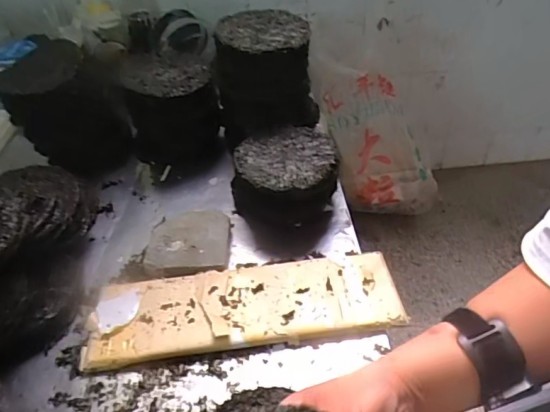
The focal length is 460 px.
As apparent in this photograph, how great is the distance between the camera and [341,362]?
2.326ft

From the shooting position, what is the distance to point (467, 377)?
1.070 feet

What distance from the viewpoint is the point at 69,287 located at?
0.793 metres

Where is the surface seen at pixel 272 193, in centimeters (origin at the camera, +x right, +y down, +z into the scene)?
(-0.4, -2.4, 84.5)

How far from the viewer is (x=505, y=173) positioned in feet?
6.340

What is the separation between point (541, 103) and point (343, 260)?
164.1 centimetres

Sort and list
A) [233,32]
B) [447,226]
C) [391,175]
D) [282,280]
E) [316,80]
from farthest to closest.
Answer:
[447,226] → [391,175] → [316,80] → [233,32] → [282,280]

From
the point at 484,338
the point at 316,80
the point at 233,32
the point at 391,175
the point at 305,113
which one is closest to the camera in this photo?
the point at 484,338

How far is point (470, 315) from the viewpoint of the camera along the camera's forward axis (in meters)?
0.348

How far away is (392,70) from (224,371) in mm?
1193

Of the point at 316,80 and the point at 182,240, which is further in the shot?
the point at 316,80

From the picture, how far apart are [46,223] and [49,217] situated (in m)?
0.013

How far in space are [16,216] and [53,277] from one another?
0.130 m

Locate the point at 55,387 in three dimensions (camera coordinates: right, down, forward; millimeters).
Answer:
(-329, 274, 689)

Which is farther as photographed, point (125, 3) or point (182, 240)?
point (125, 3)

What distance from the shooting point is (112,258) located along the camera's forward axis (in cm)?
88.0

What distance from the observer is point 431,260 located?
1672mm

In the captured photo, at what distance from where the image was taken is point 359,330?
0.725 m

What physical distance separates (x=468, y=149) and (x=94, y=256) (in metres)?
1.561

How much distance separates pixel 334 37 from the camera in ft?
4.245

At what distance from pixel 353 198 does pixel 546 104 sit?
105.3 centimetres

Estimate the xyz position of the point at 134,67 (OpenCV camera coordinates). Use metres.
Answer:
(-0.310, -0.306, 1.011)

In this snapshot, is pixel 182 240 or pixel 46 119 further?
pixel 46 119
